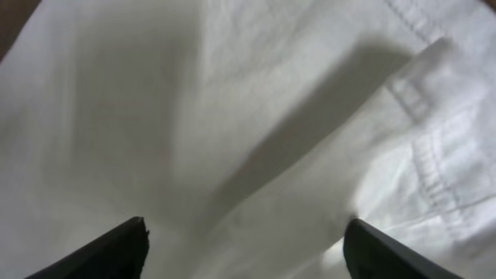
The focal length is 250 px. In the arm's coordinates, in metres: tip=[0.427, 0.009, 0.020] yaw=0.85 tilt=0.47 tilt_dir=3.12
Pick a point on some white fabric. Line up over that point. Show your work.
White fabric: at (195, 118)
Going straight down, the gripper lands at: (263, 207)
Gap right in the image ≈ -0.037 m
Gap up in the image ≈ 0.042 m
Image right, in the arm's axes = (cos(yaw), sin(yaw)) = (cos(0.85), sin(0.85)) = (0.660, 0.751)
Image up, in the arm's axes = (-sin(yaw), cos(yaw)) = (-0.751, 0.660)
Move = gap right * image right + gap up * image up = -0.037 * (0.660, 0.751) + 0.042 * (-0.751, 0.660) = (-0.056, 0.000) m
Goal = tip + move = (0.427, 0.009) + (-0.056, 0.000) = (0.371, 0.009) m
Distance to move = sqrt((-0.056)^2 + 0.000^2) = 0.056 m
Lined up before the move (within 0.02 m)? 0.056 >= 0.02, so no
